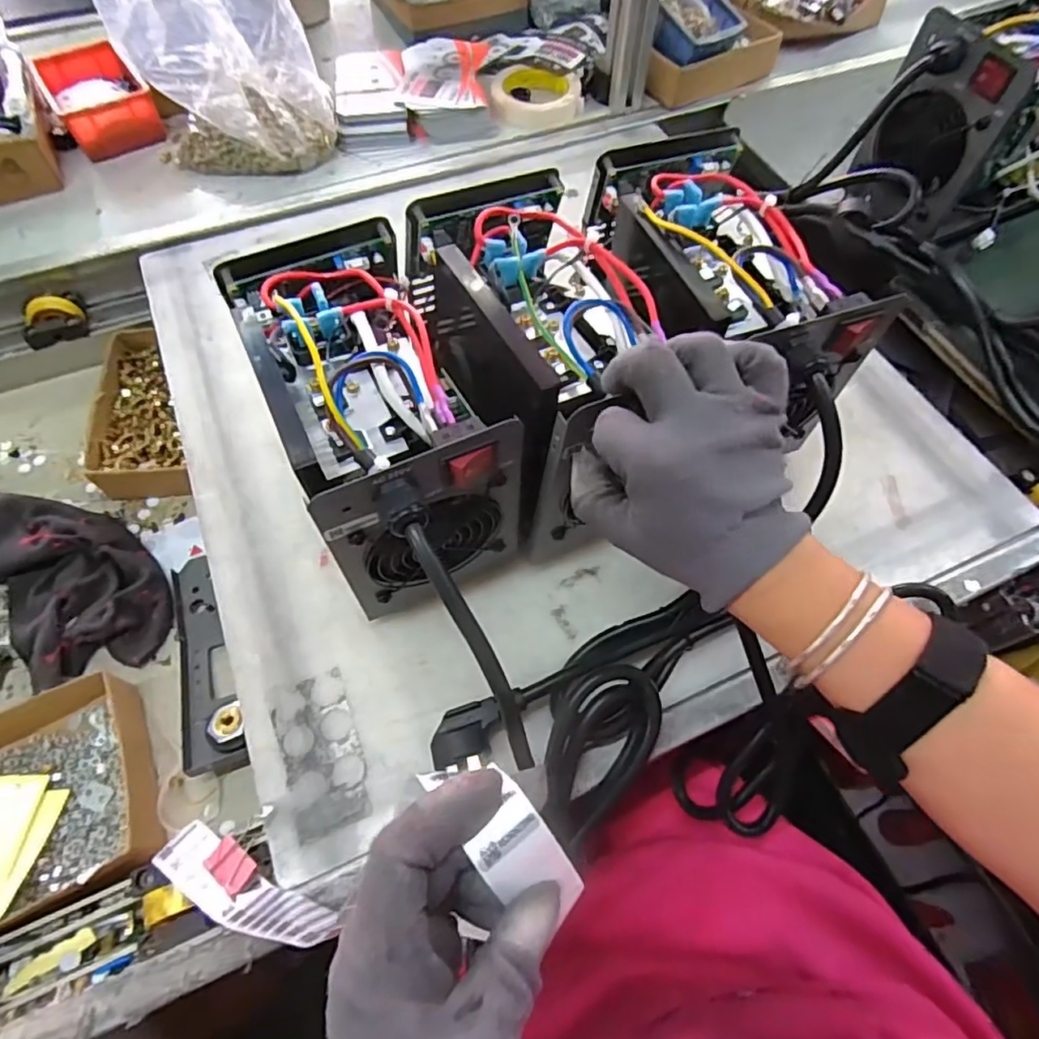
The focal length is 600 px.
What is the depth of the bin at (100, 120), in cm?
68.7
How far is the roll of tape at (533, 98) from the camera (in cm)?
72.2
